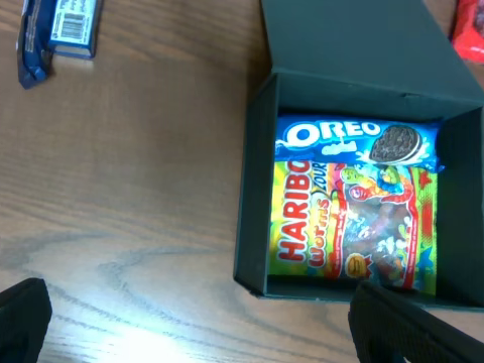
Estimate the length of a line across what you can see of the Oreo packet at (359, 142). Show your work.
Physical size ≈ 4.3 cm
Edges: (358, 164), (361, 119)
Size in pixels = sqrt((361 - 358)^2 + (164 - 119)^2) = 45 px
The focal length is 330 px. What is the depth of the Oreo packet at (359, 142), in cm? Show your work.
Distance from the camera = focal length * physical size / size in pixels = 330 * 4.3 / 45 = 31.5 cm
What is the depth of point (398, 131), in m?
0.303
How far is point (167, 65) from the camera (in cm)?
34.1
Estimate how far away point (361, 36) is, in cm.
31.5
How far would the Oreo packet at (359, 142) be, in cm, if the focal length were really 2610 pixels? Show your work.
Distance from the camera = focal length * physical size / size in pixels = 2610 * 4.3 / 45 = 249.4 cm
